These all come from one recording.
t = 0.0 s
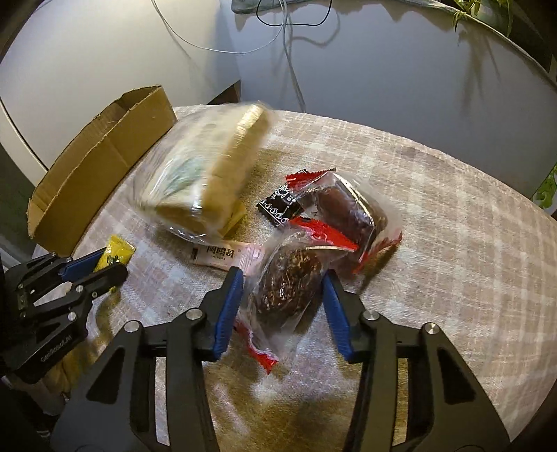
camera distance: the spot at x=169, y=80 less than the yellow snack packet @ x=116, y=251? no
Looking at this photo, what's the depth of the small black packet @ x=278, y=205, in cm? 15.3 cm
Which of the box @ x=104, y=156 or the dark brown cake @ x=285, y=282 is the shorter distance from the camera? the dark brown cake
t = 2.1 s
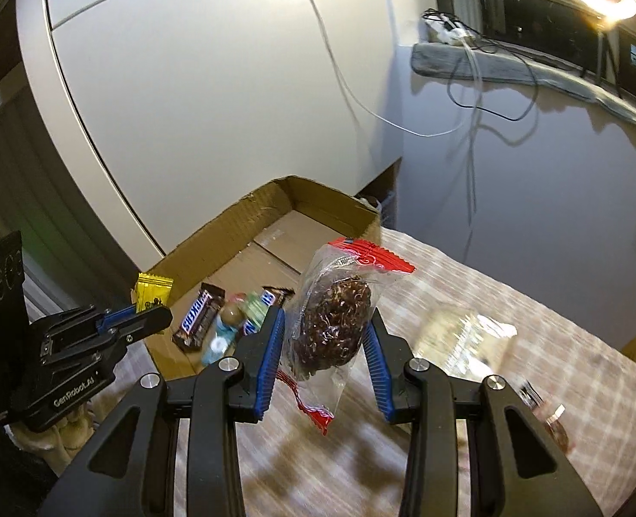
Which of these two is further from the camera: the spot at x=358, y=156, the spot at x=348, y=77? the spot at x=358, y=156
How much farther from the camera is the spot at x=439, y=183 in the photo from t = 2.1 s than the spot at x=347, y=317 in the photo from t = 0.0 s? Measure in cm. 57.3 cm
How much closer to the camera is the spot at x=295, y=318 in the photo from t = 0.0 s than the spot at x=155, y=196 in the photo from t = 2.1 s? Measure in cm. 18.6 cm
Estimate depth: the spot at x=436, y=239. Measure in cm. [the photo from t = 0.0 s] 12.7 cm
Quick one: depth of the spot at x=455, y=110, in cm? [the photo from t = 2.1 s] 47.8 cm
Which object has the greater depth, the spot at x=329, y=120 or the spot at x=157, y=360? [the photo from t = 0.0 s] the spot at x=329, y=120
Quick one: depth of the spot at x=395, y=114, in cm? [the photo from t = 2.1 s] 57.5 cm
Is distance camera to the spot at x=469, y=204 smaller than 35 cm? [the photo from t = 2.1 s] no
